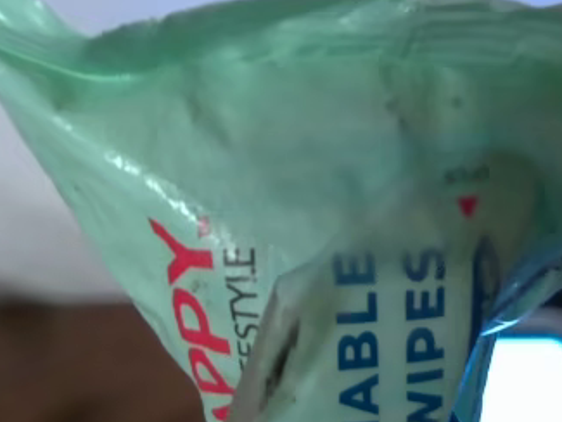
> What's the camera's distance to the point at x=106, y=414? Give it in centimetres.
39.9cm
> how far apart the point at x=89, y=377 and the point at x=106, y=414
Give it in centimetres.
3.9cm
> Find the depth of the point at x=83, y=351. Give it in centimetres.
44.4cm
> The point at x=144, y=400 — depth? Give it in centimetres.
39.3cm
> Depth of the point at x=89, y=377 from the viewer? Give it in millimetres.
426mm
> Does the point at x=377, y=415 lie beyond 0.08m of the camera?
no
